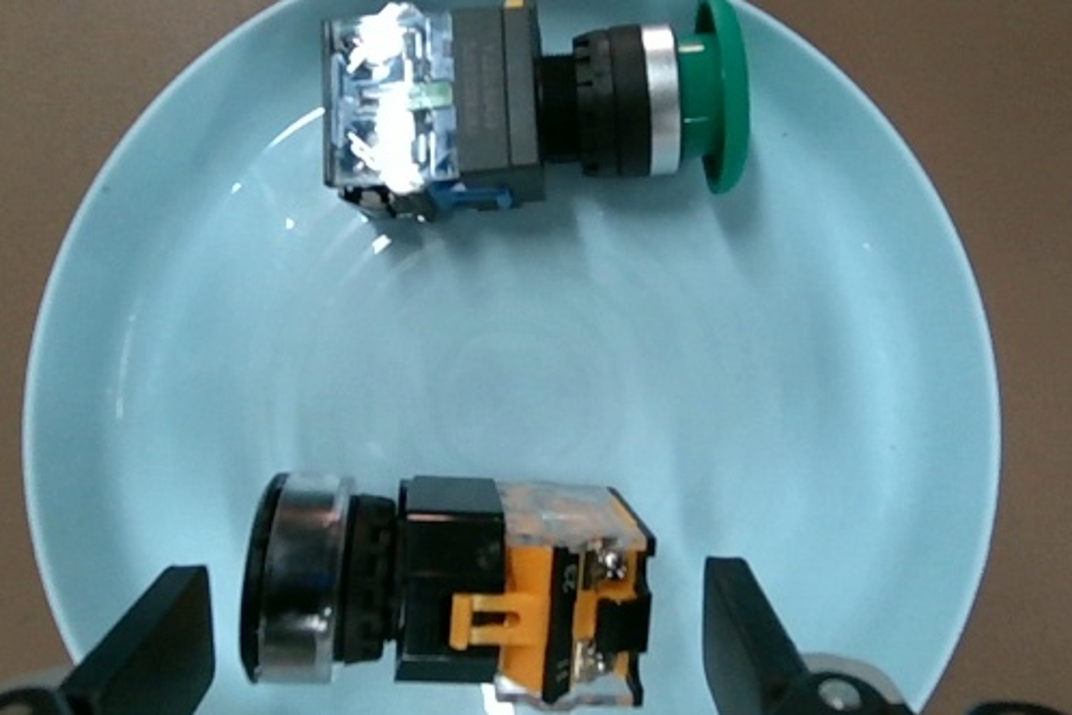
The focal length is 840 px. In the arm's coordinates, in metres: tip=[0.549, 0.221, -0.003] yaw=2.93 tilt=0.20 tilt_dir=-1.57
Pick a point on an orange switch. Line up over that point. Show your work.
Orange switch: at (468, 584)
Spot straight below the gripper: (462, 579)
Gap right in the picture ≈ 0.004 m
Gap up in the picture ≈ 0.007 m
Picture right, in the arm's axes = (cos(yaw), sin(yaw)) = (cos(2.93), sin(2.93)) = (-0.978, 0.210)
Picture up, in the arm's axes = (-sin(yaw), cos(yaw)) = (-0.210, -0.978)
Move = gap right · picture right + gap up · picture up = 0.004 · (-0.978, 0.210) + 0.007 · (-0.210, -0.978) = (-0.005, -0.006) m
Goal = tip + move = (0.549, 0.221) + (-0.005, -0.006) = (0.544, 0.215) m
Distance to move = √((-0.005)² + (-0.006)²) = 0.008 m
Lined up already (within 0.02 m)? 0.008 < 0.02, so yes
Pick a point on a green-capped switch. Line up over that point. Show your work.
Green-capped switch: at (509, 104)
Spot straight below the gripper: (462, 579)
Gap right in the picture ≈ 0.011 m
Gap up in the picture ≈ 0.089 m
Picture right, in the arm's axes = (cos(yaw), sin(yaw)) = (cos(2.93), sin(2.93)) = (-0.978, 0.210)
Picture up, in the arm's axes = (-sin(yaw), cos(yaw)) = (-0.210, -0.978)
Move = gap right · picture right + gap up · picture up = 0.011 · (-0.978, 0.210) + 0.089 · (-0.210, -0.978) = (-0.029, -0.085) m
Goal = tip + move = (0.549, 0.221) + (-0.029, -0.085) = (0.520, 0.136) m
Distance to move = √((-0.029)² + (-0.085)²) = 0.090 m
Lined up already (within 0.02 m)? 0.090 ≥ 0.02, so no
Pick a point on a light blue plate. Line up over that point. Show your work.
Light blue plate: at (530, 362)
Spot straight below the gripper: (462, 579)
Gap right in the picture ≈ 0.014 m
Gap up in the picture ≈ 0.042 m
Picture right, in the arm's axes = (cos(yaw), sin(yaw)) = (cos(2.93), sin(2.93)) = (-0.978, 0.210)
Picture up, in the arm's axes = (-sin(yaw), cos(yaw)) = (-0.210, -0.978)
Move = gap right · picture right + gap up · picture up = 0.014 · (-0.978, 0.210) + 0.042 · (-0.210, -0.978) = (-0.023, -0.038) m
Goal = tip + move = (0.549, 0.221) + (-0.023, -0.038) = (0.526, 0.183) m
Distance to move = √((-0.023)² + (-0.038)²) = 0.044 m
Lined up already (within 0.02 m)? 0.044 ≥ 0.02, so no
